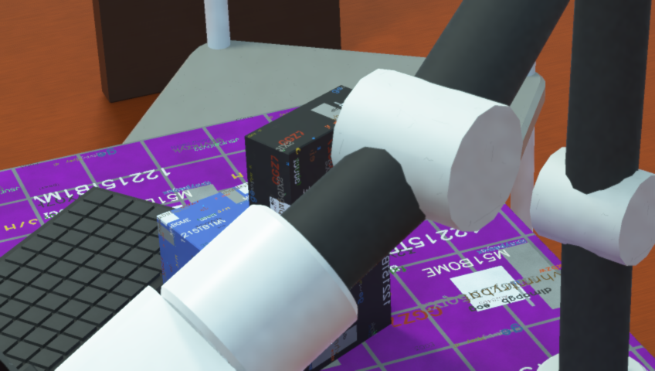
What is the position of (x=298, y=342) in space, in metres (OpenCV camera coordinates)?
(-0.012, 0.064, 0.799)

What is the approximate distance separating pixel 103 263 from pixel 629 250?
42.1 centimetres

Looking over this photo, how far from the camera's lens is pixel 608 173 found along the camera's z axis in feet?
3.715

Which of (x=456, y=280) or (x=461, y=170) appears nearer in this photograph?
(x=461, y=170)

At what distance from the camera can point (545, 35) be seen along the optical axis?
2.969 feet

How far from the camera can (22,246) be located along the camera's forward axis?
1.425 meters

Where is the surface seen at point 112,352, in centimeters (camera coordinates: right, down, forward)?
(-8.9, 6.9, 80.7)

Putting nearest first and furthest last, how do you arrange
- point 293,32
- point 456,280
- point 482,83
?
point 482,83 < point 456,280 < point 293,32

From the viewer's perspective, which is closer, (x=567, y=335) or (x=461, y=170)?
(x=461, y=170)

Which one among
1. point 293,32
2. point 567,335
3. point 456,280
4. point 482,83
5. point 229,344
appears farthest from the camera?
point 293,32

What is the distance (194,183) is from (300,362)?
73.4cm

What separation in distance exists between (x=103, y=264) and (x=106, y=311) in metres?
0.062

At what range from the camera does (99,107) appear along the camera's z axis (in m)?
3.288

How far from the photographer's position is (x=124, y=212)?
1461 millimetres

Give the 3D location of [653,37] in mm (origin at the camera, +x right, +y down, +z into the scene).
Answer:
(570, -259, 3434)

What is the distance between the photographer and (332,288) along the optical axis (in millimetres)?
799

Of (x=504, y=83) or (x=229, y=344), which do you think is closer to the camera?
(x=229, y=344)

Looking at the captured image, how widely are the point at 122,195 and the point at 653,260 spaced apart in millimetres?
1458

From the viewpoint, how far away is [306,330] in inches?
31.46

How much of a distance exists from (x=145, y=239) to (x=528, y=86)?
0.946 meters

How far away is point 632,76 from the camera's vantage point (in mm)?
1108

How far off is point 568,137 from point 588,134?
0.019m

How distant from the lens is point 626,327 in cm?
119.5
